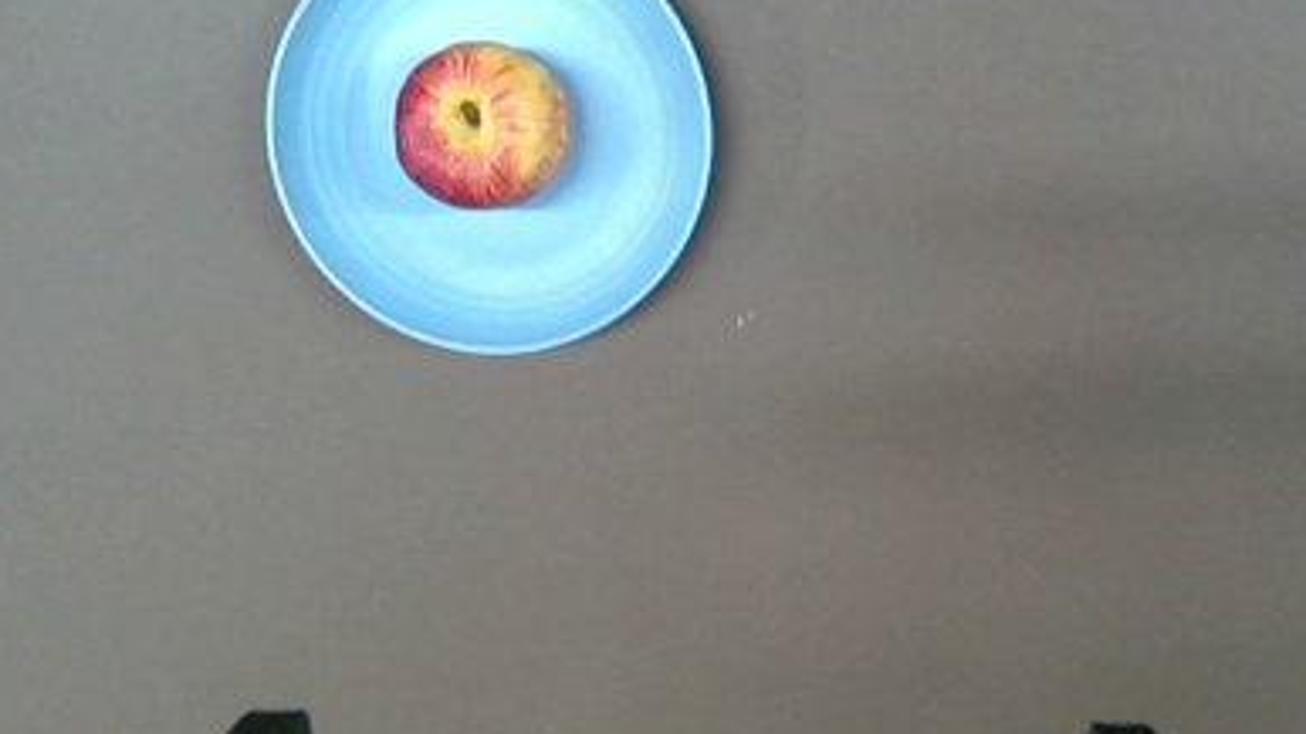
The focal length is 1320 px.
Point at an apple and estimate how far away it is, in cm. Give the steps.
Location: (485, 116)
Edges: (397, 125), (570, 125)
Size in pixels = 570 - 397 = 173 px
Real size ~ 7.1 cm
Depth = focal length * real size / size in pixels = 1320 * 7.1 / 173 = 54.2 cm
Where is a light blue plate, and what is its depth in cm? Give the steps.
Location: (522, 279)
Edges: (268, 130), (708, 130)
Size in pixels = 708 - 268 = 440 px
Real size ~ 19.7 cm
Depth = focal length * real size / size in pixels = 1320 * 19.7 / 440 = 59.1 cm
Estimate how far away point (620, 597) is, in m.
0.656
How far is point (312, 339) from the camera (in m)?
0.629
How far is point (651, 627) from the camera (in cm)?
66.0
